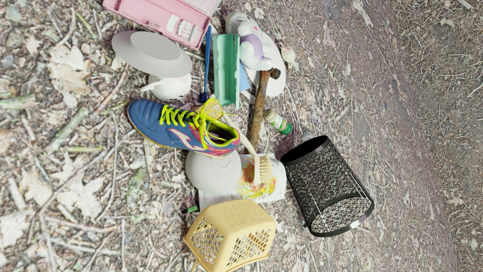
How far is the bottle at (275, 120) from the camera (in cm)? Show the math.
Edge pixels: (264, 110), (290, 132)
Actual size across the line of sight ~ 10.6 cm
Size in the image = sqrt((290 - 264)**2 + (132 - 110)**2) = 34 px
Focal length ~ 350 px
Depth = focal length * actual size / size in the image = 350 * 10.6 / 34 = 109.1 cm
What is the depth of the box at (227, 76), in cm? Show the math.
Edge pixels: (225, 34), (225, 106)
Actual size across the line of sight ~ 18.6 cm
Size in the image = 106 - 34 = 72 px
Depth = focal length * actual size / size in the image = 350 * 18.6 / 72 = 90.4 cm
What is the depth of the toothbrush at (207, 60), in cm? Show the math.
Edge pixels: (208, 27), (203, 103)
Actual size across the line of sight ~ 18.8 cm
Size in the image = sqrt((208 - 203)**2 + (103 - 27)**2) = 76 px
Depth = focal length * actual size / size in the image = 350 * 18.8 / 76 = 86.6 cm
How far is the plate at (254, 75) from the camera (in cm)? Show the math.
Edge pixels: (266, 33), (266, 95)
Actual size across the line of sight ~ 20.1 cm
Size in the image = 95 - 33 = 62 px
Depth = focal length * actual size / size in the image = 350 * 20.1 / 62 = 113.5 cm
